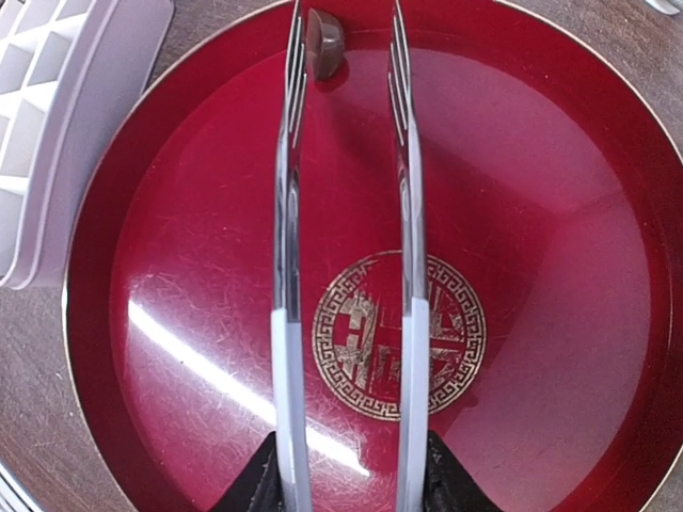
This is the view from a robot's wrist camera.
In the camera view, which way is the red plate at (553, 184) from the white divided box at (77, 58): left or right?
right

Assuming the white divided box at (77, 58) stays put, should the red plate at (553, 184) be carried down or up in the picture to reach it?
up

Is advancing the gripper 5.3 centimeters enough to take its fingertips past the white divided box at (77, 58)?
no

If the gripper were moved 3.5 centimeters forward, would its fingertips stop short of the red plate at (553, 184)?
yes

